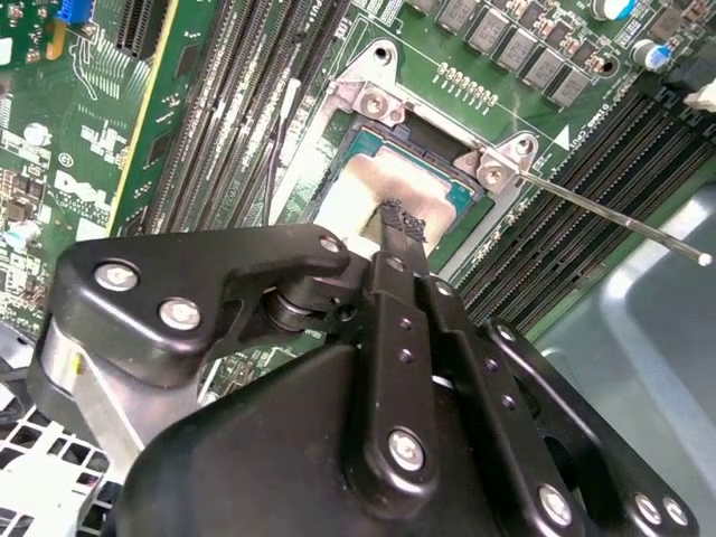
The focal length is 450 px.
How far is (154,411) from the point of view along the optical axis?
6.5 cm

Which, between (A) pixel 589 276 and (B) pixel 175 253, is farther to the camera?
(A) pixel 589 276

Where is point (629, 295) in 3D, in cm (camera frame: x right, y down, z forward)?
(10.4, 1.1, 16.7)

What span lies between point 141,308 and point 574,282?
16.1 centimetres

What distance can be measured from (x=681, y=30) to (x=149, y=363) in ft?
0.537

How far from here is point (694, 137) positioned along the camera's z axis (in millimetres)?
141

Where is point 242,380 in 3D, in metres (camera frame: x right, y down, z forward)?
(-0.055, 0.056, 0.216)

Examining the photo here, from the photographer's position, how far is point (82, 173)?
16.4cm

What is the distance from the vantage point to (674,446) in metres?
0.127

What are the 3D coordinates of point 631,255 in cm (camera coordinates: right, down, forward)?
(10.6, -0.4, 17.0)

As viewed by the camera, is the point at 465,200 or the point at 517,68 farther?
the point at 465,200

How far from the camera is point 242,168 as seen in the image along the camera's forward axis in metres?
0.156

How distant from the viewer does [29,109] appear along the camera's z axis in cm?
15.1

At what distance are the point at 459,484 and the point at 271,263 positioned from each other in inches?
2.18

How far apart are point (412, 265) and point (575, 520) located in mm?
79

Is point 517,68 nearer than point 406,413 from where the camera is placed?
No

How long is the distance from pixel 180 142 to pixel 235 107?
23mm

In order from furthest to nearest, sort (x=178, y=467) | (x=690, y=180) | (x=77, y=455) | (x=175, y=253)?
(x=77, y=455)
(x=690, y=180)
(x=175, y=253)
(x=178, y=467)

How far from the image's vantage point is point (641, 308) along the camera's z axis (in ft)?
0.526

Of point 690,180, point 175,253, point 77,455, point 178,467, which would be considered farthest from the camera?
point 77,455

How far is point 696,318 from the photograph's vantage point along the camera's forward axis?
14.1 centimetres

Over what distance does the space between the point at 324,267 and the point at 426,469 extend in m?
0.055

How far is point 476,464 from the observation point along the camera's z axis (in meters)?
0.076
